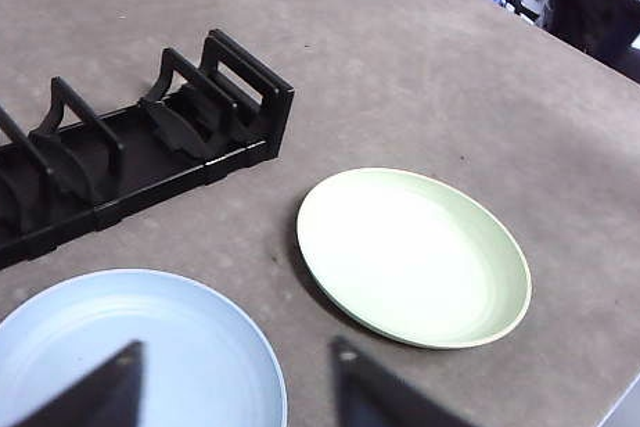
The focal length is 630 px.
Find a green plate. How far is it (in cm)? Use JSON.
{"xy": [416, 254], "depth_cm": 55.6}
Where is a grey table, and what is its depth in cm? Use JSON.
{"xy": [406, 53], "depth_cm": 81.1}
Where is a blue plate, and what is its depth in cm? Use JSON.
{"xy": [179, 404], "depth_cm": 41.8}
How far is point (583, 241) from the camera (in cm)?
60.7
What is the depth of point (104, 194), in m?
0.508
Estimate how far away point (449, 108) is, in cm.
73.3
